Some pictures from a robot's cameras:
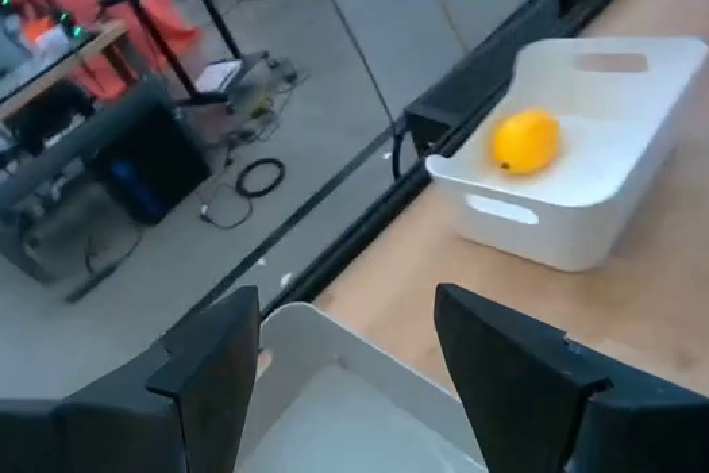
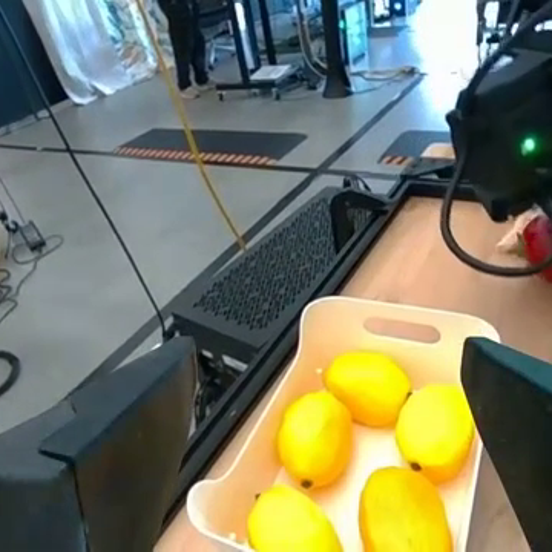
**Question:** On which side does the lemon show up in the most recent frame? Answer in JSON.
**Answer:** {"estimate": "right"}

